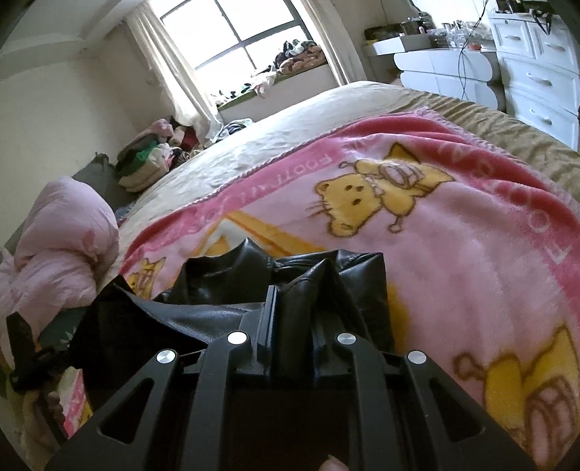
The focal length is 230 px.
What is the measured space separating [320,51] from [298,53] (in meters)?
0.24

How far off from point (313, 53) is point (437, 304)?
2.77m

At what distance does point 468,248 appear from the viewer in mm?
183

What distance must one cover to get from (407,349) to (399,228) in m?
0.14

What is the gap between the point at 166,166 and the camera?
1.75 m

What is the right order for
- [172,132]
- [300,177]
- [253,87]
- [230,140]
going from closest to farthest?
[300,177] < [230,140] < [172,132] < [253,87]

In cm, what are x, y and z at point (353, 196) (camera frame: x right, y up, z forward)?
(9.6, 5.9, 33.9)

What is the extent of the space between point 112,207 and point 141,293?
63.11 inches

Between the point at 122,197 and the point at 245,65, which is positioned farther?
the point at 245,65

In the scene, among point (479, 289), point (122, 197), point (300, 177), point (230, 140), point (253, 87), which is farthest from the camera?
point (253, 87)

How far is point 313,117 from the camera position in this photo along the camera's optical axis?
866 mm

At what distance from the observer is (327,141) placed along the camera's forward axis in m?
0.54

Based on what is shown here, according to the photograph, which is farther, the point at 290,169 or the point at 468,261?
the point at 290,169

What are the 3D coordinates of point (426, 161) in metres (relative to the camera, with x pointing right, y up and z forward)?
(0.219, 0.118, 0.313)

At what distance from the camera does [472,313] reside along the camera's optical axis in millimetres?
142

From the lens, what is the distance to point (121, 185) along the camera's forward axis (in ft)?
5.55

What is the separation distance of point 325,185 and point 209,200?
0.39 meters

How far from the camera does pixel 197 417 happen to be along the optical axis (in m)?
0.04

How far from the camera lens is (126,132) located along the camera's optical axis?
7.147 ft

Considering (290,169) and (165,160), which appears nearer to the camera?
(290,169)

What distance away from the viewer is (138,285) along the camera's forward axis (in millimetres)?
457

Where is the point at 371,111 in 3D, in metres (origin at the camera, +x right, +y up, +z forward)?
(0.261, 0.398, 0.638)

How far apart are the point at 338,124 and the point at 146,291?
701 millimetres
